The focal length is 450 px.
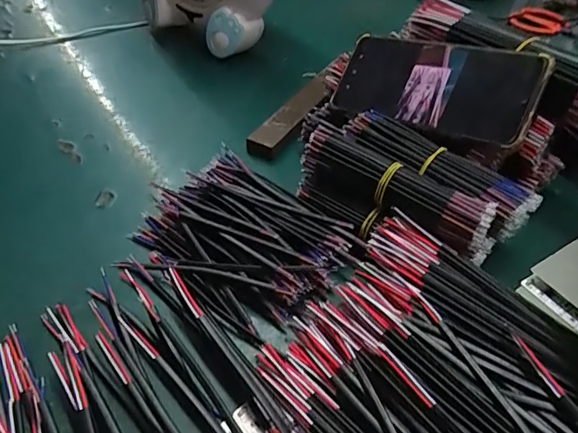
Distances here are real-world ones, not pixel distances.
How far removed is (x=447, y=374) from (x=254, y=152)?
265 millimetres

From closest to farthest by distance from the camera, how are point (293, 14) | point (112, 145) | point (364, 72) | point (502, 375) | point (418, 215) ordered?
point (502, 375), point (418, 215), point (364, 72), point (112, 145), point (293, 14)

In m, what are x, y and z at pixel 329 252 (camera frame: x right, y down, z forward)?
(0.029, 0.026, 0.323)

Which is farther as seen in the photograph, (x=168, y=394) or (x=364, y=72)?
(x=364, y=72)

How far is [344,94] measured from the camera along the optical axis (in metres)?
0.41

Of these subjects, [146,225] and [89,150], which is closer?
[146,225]

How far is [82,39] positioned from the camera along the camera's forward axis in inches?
25.16

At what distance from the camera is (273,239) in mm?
327

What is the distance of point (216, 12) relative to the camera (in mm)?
540

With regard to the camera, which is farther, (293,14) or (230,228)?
(293,14)

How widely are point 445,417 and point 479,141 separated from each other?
0.644 ft

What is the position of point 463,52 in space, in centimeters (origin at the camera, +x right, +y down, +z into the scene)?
(13.8, -12.9, 35.9)

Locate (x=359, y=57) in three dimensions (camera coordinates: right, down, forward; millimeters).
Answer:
(63, -142, 406)

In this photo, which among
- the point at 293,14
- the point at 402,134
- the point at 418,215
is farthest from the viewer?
the point at 293,14

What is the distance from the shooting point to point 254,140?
432mm

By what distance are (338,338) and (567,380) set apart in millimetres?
127

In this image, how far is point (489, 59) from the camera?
346mm

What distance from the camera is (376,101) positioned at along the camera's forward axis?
0.39 metres

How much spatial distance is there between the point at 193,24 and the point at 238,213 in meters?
0.37

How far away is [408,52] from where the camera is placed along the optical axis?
0.39m

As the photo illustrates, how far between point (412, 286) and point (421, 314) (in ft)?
0.06

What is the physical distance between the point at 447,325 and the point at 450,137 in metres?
0.15

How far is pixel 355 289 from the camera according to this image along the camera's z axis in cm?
30.4
